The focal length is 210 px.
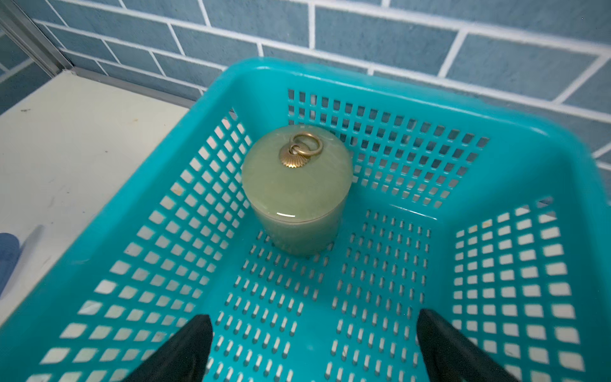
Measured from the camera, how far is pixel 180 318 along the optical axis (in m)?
0.18

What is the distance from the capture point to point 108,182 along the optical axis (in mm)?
269

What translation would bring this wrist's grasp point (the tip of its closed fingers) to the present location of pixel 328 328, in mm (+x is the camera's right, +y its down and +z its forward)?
(18, 57, 93)

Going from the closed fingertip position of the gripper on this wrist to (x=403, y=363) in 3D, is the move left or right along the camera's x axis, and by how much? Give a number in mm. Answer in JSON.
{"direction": "right", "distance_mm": 78}

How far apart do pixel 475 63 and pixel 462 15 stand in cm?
4.0

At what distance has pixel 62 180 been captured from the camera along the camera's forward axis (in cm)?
27.1

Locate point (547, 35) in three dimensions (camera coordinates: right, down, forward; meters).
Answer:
(0.173, -0.109, 0.154)

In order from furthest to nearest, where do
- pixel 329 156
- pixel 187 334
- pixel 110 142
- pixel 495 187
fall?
pixel 110 142
pixel 495 187
pixel 329 156
pixel 187 334

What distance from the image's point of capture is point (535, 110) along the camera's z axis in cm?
19.0

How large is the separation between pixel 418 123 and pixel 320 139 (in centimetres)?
8.1

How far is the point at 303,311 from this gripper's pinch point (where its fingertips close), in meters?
0.11

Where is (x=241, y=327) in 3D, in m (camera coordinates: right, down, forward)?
(-0.058, 0.107, 0.189)

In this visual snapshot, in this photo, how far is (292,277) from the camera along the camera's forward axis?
0.683 ft

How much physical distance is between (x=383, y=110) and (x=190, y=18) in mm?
253

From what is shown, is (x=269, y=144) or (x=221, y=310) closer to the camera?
(x=269, y=144)

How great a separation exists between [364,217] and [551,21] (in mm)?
193

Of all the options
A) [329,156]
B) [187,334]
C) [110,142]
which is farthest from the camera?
[110,142]

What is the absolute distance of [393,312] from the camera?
0.19 metres

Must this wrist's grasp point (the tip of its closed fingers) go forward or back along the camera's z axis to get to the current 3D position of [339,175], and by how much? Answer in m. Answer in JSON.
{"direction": "forward", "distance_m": 0.061}

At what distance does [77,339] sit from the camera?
11.2cm

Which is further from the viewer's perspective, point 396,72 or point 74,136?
point 74,136

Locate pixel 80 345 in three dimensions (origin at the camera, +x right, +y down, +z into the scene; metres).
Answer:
(-0.121, 0.074, 0.114)

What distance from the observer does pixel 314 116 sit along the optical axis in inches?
7.92

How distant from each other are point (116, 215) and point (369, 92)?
185mm

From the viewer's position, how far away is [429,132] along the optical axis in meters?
0.18

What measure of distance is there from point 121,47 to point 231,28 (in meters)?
0.21

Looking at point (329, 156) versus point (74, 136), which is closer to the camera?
point (329, 156)
